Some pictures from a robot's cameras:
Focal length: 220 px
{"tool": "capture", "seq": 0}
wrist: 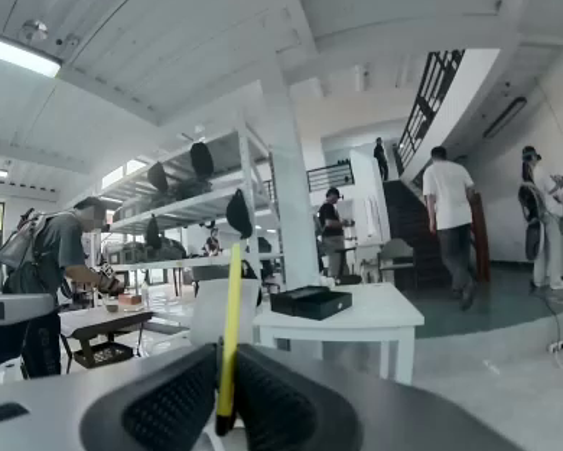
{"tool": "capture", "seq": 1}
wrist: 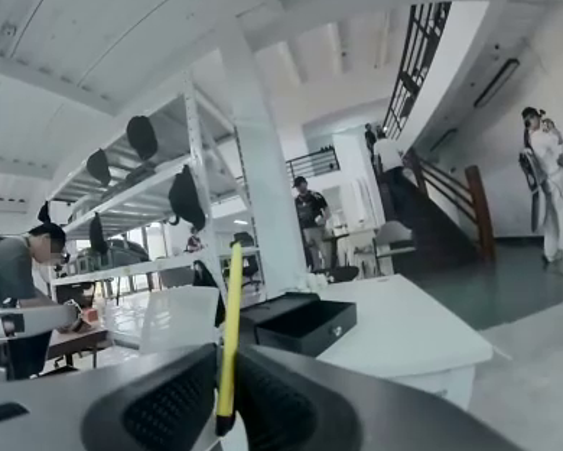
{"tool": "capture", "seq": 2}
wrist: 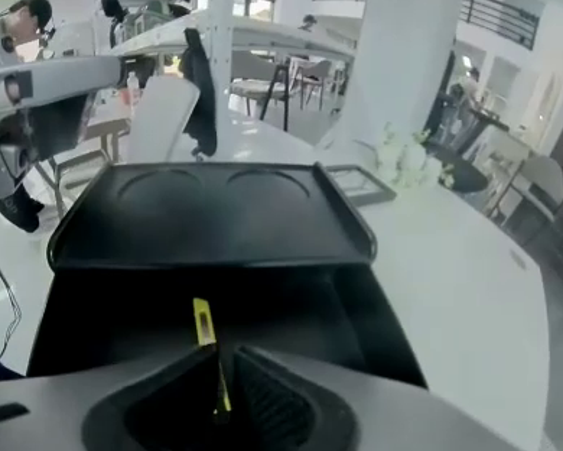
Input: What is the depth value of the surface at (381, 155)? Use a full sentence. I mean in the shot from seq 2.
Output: The surface at (381, 155) sits 0.5m from the camera.
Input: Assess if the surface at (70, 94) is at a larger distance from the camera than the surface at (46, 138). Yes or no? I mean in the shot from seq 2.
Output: no
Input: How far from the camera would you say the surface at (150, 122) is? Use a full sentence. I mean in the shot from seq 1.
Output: The z-distance from the camera to the surface at (150, 122) is 1.0m.
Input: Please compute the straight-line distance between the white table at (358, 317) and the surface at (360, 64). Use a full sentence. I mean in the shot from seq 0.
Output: The 3D distance between the white table at (358, 317) and the surface at (360, 64) comes to 2.2m.
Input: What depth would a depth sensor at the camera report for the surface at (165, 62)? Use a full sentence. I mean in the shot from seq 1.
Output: The z-distance from the camera to the surface at (165, 62) is 1.6m.
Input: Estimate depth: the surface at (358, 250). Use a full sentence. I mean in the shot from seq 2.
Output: The surface at (358, 250) is at a depth of 0.2m.
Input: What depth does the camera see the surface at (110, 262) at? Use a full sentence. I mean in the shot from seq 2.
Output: The estimated depth of the surface at (110, 262) from the camera is 0.1m.
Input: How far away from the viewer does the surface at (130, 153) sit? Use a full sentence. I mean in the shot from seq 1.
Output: The distance from the camera to the surface at (130, 153) is 1.2m.
